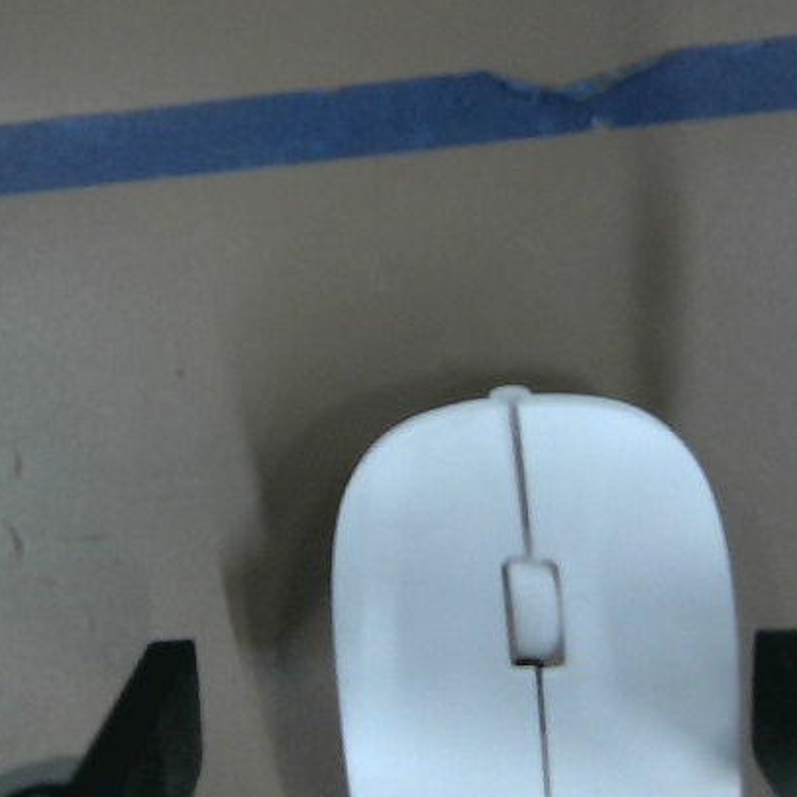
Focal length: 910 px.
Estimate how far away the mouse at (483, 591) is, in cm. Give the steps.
True size ~ 5.6 cm
Edges: (332, 591), (731, 591)
Size in pixels = 731 - 332 = 399 px
Distance from the camera = focal length * true size / size in pixels = 910 * 5.6 / 399 = 12.8 cm
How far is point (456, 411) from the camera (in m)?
0.129
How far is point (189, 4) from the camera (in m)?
0.126
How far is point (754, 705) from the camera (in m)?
0.145
